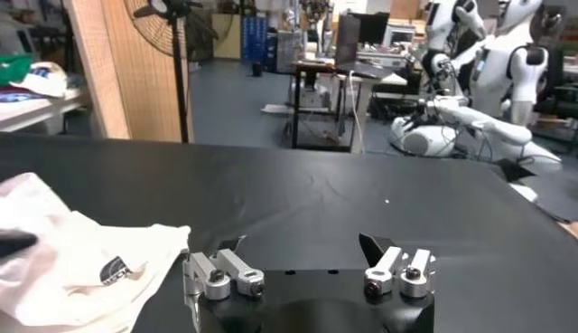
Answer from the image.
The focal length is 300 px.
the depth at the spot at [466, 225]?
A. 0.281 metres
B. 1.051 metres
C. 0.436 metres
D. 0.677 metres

C. 0.436 metres

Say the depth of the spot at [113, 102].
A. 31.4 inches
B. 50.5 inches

B. 50.5 inches

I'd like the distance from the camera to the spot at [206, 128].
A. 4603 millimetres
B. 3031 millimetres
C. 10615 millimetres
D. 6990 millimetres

B. 3031 millimetres

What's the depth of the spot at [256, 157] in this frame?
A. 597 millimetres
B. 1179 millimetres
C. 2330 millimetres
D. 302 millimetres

A. 597 millimetres

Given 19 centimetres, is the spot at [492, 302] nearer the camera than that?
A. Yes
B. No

B. No

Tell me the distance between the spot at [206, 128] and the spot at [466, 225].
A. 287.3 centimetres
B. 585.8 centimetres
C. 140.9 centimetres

A. 287.3 centimetres

